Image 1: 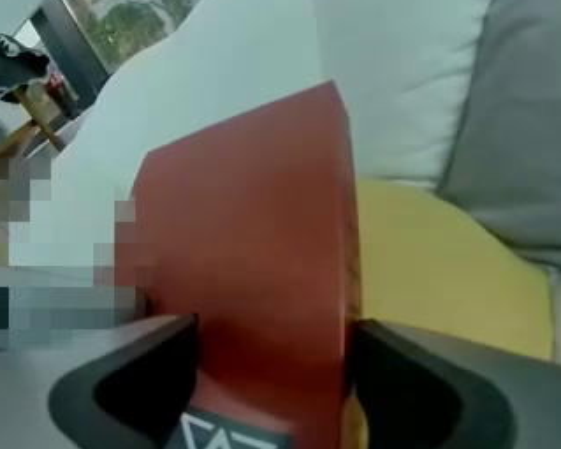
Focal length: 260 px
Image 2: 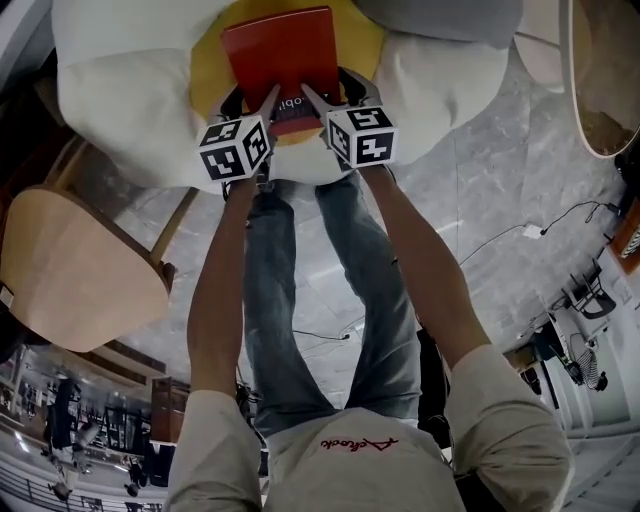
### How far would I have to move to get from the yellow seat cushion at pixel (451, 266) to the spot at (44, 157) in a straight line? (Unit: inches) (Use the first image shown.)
about 39.1 inches

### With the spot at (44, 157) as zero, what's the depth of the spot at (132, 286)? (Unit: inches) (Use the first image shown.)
about -20.5 inches

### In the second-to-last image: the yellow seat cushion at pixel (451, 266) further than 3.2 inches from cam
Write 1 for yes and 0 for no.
1

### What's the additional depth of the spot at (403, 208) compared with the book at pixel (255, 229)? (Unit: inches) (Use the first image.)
about 5.3 inches

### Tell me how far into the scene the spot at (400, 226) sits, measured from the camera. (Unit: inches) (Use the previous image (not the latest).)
about 8.5 inches

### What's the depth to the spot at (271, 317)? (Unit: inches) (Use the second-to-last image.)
about 3.1 inches

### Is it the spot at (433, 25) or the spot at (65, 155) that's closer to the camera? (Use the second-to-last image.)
the spot at (433, 25)

